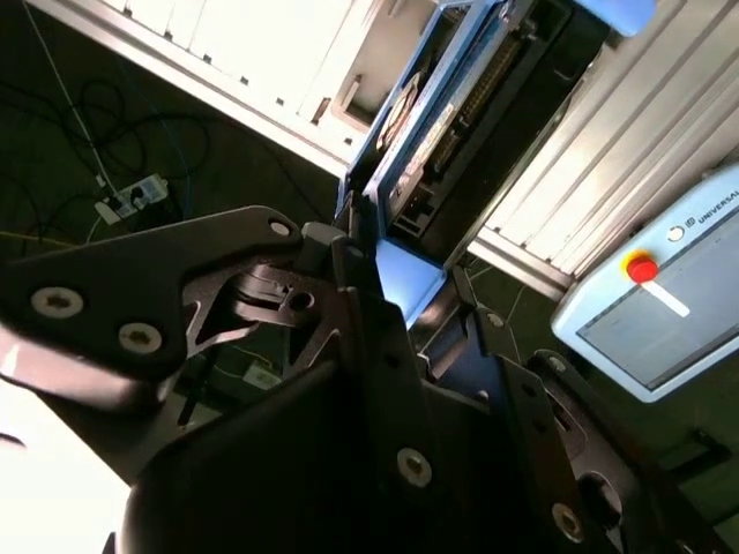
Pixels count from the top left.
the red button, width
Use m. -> ~0.030 meters.
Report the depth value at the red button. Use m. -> ~0.493 meters.
